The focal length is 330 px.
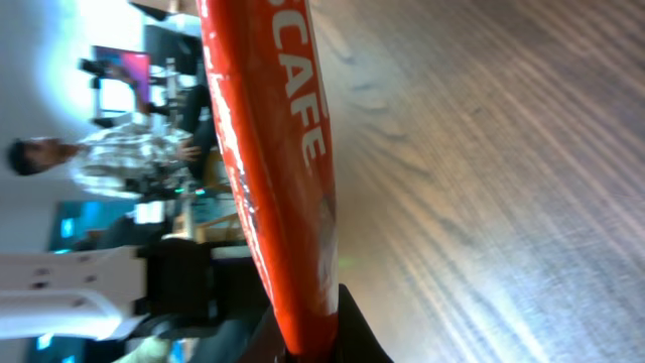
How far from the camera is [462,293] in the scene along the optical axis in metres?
0.18

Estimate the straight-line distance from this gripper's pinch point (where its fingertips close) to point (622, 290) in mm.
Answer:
114

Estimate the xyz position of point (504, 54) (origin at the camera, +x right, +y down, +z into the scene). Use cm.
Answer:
(9.1, -6.2, 16.0)

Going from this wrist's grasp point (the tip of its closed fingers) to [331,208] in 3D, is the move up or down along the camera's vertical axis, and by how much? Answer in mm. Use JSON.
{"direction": "up", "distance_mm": 29}

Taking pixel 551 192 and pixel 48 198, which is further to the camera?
pixel 48 198

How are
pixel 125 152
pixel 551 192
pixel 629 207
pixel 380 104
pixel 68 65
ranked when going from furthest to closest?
pixel 68 65 → pixel 125 152 → pixel 380 104 → pixel 551 192 → pixel 629 207

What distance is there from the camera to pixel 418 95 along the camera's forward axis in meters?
0.21

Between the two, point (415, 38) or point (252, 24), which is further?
point (415, 38)

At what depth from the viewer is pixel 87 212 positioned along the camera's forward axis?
3.48 m

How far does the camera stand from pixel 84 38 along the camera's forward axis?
2.90 meters

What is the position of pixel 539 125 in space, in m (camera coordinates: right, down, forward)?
(0.099, -0.024, 0.146)

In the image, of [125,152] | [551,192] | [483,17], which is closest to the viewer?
[551,192]

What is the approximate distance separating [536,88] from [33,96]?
13.122 ft

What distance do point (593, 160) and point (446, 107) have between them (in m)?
0.08

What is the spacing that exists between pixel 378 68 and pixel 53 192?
448.3 cm

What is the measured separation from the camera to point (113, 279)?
0.26m

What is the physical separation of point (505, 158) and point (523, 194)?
0.02 meters

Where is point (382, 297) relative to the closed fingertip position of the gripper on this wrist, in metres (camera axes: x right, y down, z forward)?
(0.047, 0.053, 0.148)

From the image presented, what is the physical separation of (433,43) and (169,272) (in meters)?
0.28

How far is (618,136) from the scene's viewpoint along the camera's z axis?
121 millimetres

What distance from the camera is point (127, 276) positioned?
268mm

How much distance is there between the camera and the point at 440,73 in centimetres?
19.7

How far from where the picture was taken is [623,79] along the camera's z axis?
120 millimetres

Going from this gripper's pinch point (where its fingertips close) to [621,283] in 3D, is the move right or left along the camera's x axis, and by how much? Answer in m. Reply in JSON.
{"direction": "right", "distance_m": 0.111}

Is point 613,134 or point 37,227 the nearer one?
point 613,134

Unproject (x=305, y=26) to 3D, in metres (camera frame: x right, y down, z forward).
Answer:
(-0.003, -0.028, 0.061)

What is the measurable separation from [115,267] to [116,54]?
2901 millimetres
